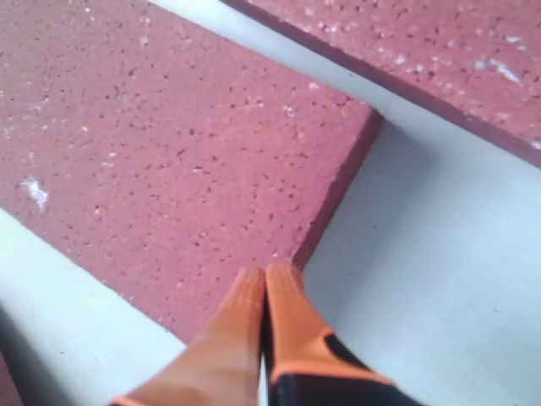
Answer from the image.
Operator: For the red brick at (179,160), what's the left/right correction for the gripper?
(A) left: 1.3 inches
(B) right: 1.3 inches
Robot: A
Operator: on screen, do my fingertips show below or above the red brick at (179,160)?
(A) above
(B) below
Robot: B
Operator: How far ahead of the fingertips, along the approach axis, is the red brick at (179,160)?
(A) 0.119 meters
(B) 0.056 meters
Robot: B
